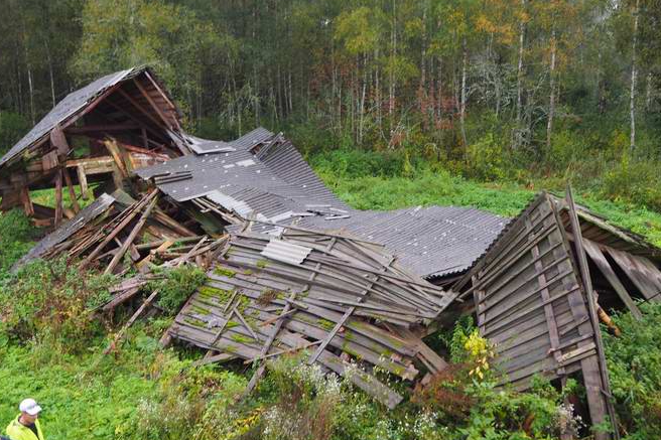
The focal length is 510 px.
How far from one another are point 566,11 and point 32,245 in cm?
1984

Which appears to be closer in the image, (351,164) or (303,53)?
(351,164)

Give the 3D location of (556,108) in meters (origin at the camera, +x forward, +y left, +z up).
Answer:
(22.03, -9.62, 4.75)

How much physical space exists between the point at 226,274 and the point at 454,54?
56.6ft

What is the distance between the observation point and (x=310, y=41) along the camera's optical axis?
26.2 metres

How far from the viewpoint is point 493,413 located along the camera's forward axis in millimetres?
5810

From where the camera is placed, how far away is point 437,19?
21.8 m

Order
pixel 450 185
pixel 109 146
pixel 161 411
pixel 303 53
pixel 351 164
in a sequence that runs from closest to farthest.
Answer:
pixel 161 411
pixel 109 146
pixel 450 185
pixel 351 164
pixel 303 53

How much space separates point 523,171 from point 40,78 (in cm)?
2787

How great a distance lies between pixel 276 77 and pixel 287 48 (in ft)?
8.68

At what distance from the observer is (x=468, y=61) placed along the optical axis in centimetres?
2254

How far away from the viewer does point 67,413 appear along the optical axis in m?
6.85

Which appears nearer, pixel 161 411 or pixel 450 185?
pixel 161 411

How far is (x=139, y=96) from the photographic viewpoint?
14924mm

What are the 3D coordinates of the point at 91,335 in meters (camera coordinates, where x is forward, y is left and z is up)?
(9.02, 4.28, -2.07)

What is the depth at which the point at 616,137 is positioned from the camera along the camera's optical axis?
20993 mm

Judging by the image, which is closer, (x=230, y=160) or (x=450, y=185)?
(x=230, y=160)

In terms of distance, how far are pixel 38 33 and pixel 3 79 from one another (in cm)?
491

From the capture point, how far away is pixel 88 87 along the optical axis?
53.6ft

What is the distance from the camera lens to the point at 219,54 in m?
26.3

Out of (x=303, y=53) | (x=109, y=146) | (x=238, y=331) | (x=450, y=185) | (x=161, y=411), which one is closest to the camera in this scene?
(x=161, y=411)

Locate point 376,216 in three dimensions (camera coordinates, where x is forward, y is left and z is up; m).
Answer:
(11.83, -1.06, 0.06)

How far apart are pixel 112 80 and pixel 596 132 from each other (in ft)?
61.6
